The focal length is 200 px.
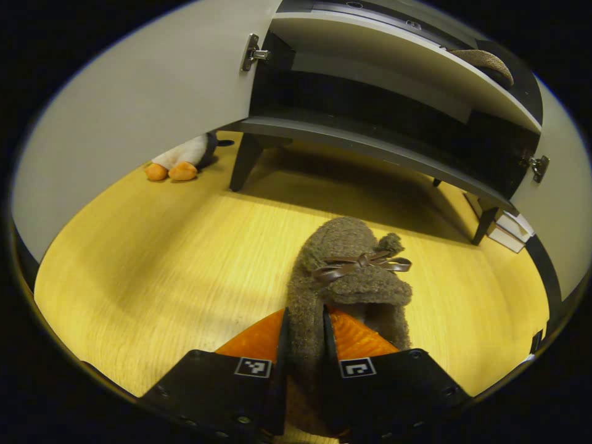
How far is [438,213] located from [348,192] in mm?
197

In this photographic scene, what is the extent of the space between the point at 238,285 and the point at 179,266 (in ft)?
0.227

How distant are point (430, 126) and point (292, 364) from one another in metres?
0.570

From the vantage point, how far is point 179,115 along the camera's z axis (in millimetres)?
100

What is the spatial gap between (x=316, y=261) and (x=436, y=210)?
0.335 metres

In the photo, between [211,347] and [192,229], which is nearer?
[211,347]

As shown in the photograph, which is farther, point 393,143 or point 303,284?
point 393,143

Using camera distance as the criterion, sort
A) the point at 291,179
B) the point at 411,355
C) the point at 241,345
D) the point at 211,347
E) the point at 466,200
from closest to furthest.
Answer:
the point at 411,355 → the point at 241,345 → the point at 211,347 → the point at 291,179 → the point at 466,200

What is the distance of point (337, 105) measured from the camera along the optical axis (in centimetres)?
38.2

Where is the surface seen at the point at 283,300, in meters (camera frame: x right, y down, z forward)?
(-0.012, 0.080, 0.165)

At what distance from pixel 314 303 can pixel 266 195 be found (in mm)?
205

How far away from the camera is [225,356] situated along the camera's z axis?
6.5 centimetres

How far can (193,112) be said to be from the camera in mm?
113

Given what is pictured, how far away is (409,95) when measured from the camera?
317 mm

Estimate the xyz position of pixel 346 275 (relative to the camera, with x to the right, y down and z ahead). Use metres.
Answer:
(0.031, 0.038, 0.116)

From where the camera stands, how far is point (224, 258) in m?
0.191

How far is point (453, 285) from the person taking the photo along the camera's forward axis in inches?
7.28

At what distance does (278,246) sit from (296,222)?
48mm

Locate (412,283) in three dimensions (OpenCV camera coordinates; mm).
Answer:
(131, 81, 187)

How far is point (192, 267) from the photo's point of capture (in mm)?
175

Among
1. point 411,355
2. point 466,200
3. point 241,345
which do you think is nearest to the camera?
point 411,355

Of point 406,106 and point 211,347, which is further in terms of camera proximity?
point 406,106

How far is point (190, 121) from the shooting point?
4.53 inches
